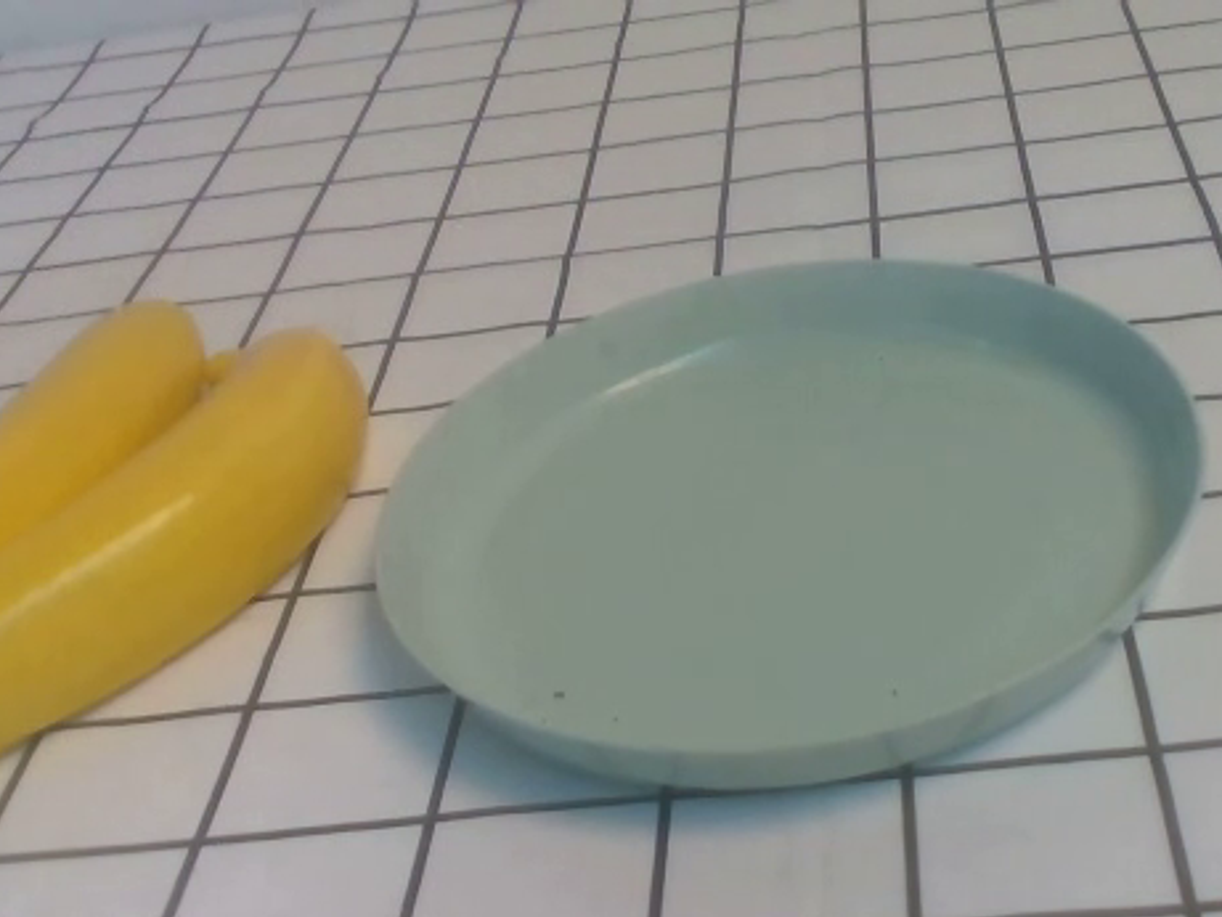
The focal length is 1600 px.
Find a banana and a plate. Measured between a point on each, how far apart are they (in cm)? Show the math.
Banana: at (125, 576), depth ~ 36.8 cm
Plate: at (783, 528), depth ~ 39.4 cm
Difference in the image plane ~ 14.9 cm
Depth difference = 39.4 - 36.8 = 2.6 cm
Total distance = sqrt(difference in the image plane**2 + depth difference**2) = sqrt(14.9**2 + 2.6**2) = 15.1 cm
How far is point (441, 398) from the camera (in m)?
0.468
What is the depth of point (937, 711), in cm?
32.0
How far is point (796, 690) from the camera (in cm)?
35.0
